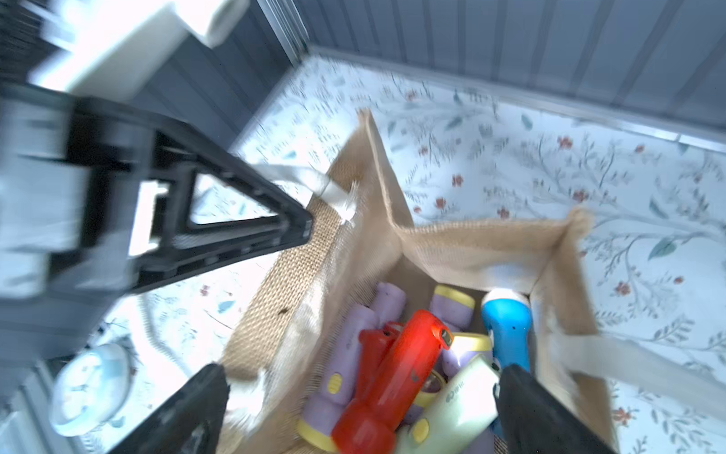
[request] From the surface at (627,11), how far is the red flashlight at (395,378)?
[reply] about 43.0 centimeters
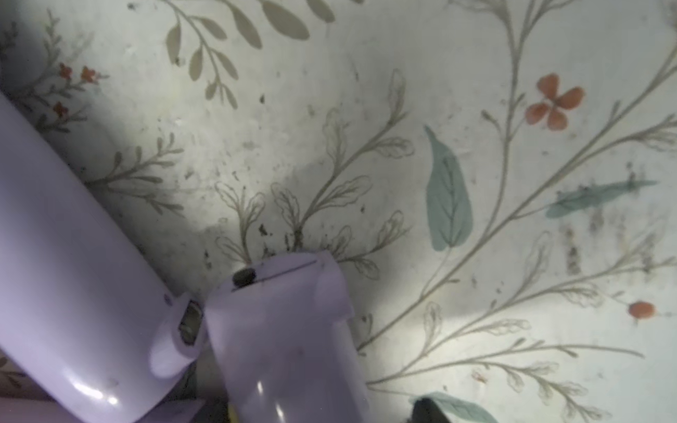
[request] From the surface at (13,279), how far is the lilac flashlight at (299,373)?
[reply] about 6.9 centimeters
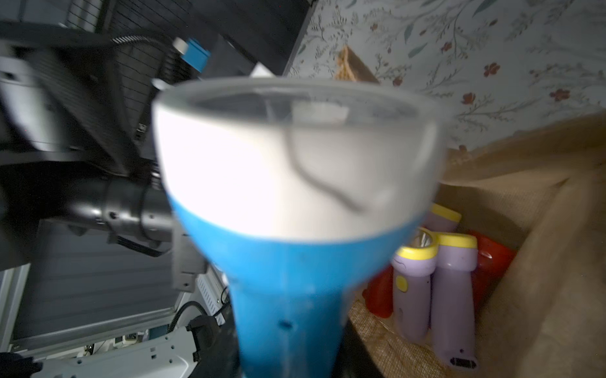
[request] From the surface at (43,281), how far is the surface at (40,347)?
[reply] about 18.7 centimeters
